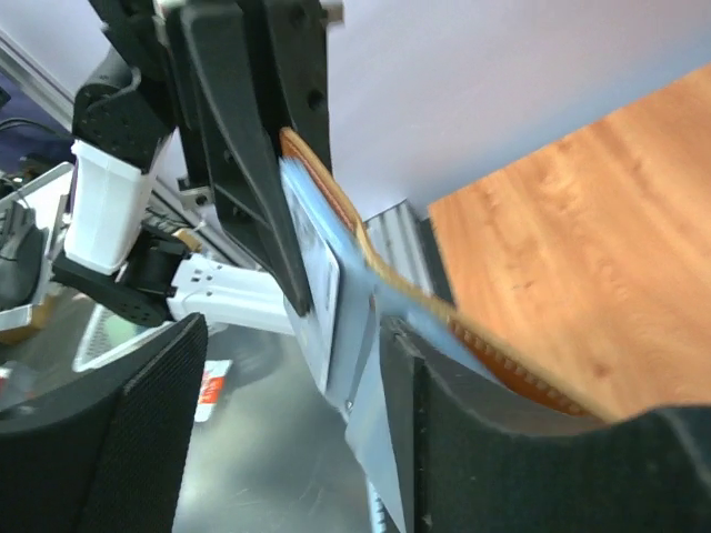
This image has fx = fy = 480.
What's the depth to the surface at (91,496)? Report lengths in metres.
0.068 m

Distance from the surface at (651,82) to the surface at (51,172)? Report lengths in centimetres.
80.0 cm

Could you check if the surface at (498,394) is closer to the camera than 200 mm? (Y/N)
Y

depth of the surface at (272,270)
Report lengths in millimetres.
209 mm

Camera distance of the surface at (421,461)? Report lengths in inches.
3.7 in

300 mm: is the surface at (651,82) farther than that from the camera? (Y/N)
Y

